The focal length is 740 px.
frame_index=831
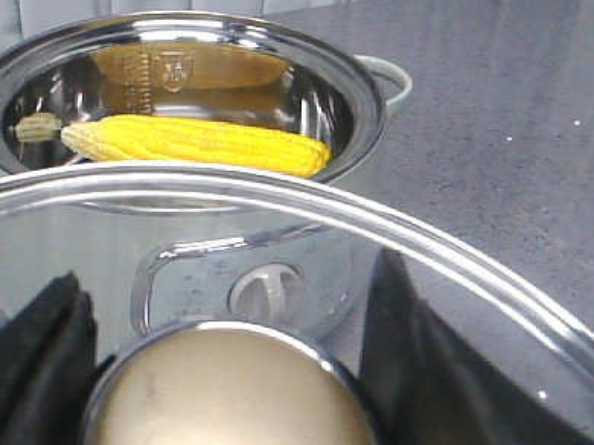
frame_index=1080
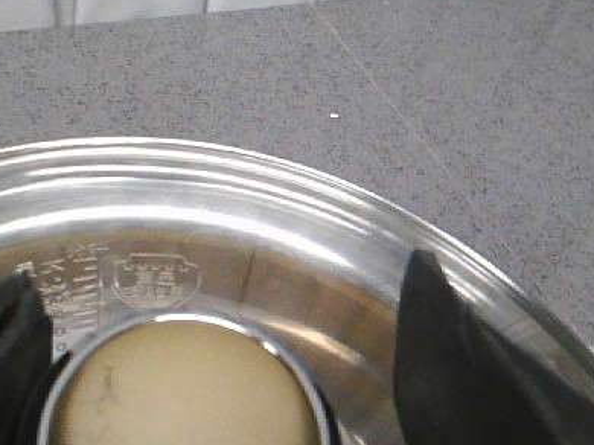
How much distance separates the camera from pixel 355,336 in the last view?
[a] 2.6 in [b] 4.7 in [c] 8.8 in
[c] 8.8 in
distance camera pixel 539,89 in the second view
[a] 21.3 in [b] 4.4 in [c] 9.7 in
[a] 21.3 in
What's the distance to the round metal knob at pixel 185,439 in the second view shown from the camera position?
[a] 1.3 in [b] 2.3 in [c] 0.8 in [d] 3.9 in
[d] 3.9 in
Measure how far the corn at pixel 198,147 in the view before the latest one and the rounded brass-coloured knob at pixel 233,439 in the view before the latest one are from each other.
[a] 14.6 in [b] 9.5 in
[a] 14.6 in
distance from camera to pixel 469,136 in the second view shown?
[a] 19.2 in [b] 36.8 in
[a] 19.2 in
